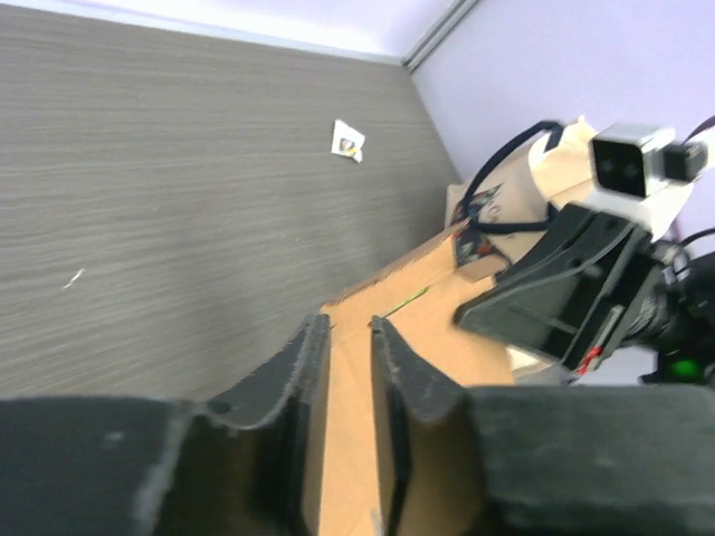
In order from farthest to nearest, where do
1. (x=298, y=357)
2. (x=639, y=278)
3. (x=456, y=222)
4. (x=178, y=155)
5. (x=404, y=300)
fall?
(x=456, y=222) > (x=178, y=155) > (x=639, y=278) > (x=404, y=300) > (x=298, y=357)

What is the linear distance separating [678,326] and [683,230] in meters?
0.44

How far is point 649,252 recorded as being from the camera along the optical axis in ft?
0.86

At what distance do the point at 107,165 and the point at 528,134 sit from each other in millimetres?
523

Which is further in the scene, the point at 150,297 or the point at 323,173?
the point at 323,173

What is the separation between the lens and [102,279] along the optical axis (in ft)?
1.39

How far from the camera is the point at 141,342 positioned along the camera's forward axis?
1.386ft

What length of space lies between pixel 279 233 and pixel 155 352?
0.21 metres

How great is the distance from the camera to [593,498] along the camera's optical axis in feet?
0.10

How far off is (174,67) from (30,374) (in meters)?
0.41

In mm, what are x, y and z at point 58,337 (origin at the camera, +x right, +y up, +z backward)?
(-266, -60, -385)

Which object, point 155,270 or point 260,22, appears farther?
point 260,22

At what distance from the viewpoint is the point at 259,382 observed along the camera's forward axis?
8.7 cm

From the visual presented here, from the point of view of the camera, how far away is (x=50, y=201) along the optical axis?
1.386 ft

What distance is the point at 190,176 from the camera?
0.52m

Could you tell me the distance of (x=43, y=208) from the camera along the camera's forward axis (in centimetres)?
41.6

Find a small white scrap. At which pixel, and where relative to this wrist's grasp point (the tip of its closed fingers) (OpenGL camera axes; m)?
(348,140), offset (-0.014, 0.226, -0.551)

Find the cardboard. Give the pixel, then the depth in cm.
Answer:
[448, 323], 25.7 cm

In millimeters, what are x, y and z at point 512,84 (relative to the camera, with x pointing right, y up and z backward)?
(280, 340, -795)
